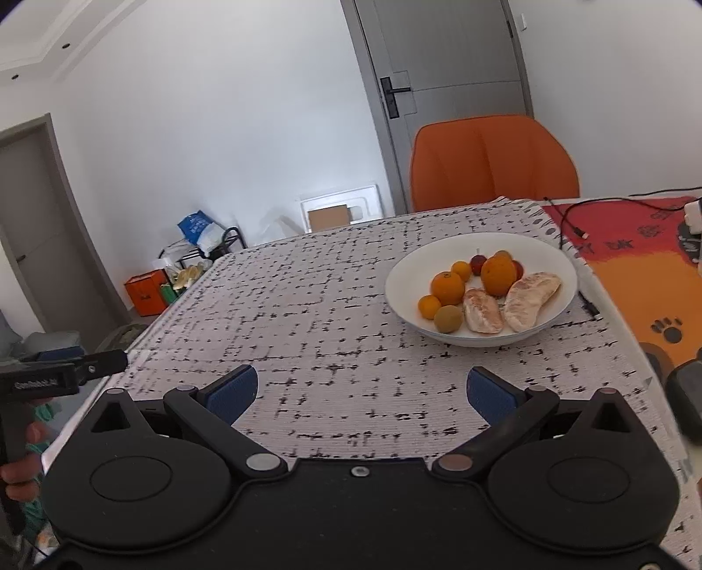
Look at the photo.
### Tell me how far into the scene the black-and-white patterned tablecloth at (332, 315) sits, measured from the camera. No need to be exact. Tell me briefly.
391 mm, roughly.

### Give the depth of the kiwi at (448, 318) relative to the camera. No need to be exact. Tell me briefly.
It's about 297 mm away.

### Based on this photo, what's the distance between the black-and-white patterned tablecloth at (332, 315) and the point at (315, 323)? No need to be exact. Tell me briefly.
The distance is about 23 mm.

